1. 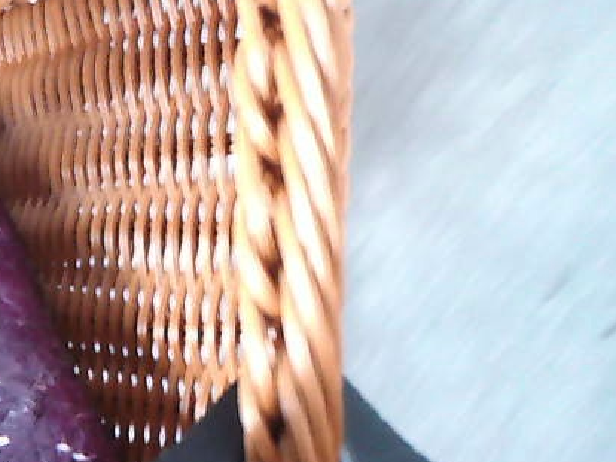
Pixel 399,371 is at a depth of 27.2 centimetres.
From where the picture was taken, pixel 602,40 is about 26.3 centimetres away.
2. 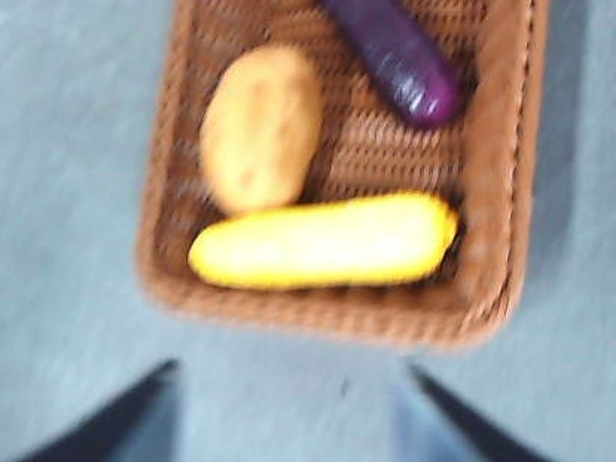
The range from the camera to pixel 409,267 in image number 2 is 32.4 centimetres.
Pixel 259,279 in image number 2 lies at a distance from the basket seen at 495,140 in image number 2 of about 13.2 centimetres.
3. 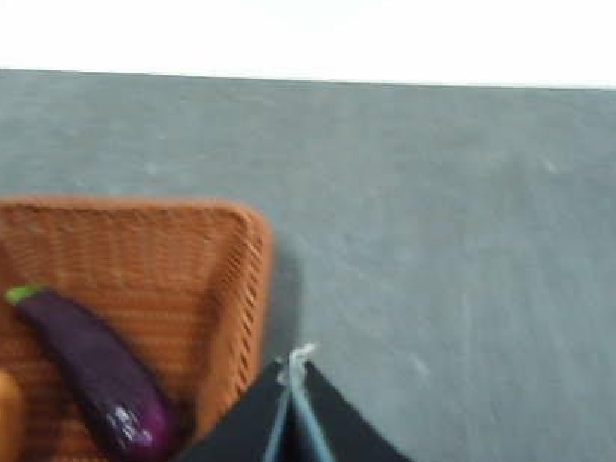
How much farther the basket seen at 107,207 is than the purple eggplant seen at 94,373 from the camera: 9.0 centimetres.
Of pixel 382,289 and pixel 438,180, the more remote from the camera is pixel 438,180.
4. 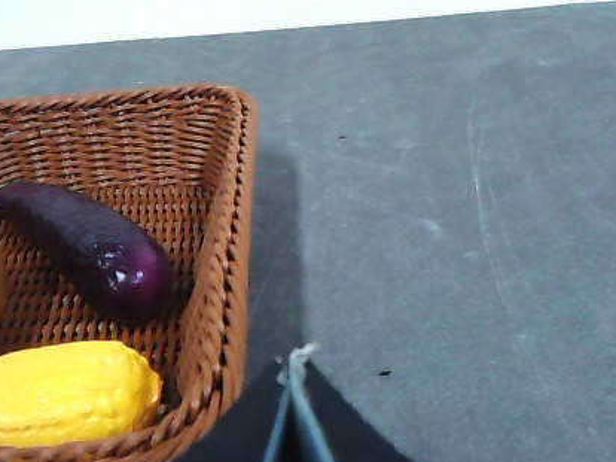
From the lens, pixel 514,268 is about 34.7 centimetres away.
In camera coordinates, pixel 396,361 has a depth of 29.7 centimetres.
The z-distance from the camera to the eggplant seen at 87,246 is 30.1 centimetres.
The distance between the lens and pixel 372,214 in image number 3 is 54.2 centimetres.
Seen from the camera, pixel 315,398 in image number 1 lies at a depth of 8.8 centimetres.
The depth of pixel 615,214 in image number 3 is 55.3 centimetres.
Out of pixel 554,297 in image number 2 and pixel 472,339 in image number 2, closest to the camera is pixel 472,339 in image number 2.
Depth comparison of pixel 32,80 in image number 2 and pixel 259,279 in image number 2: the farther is pixel 32,80 in image number 2.
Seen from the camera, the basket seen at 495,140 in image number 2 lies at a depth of 32.0 centimetres.
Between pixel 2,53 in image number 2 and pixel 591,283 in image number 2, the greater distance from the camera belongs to pixel 2,53 in image number 2.
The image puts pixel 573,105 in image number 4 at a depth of 51.1 centimetres.
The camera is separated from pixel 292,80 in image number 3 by 73.5 centimetres.
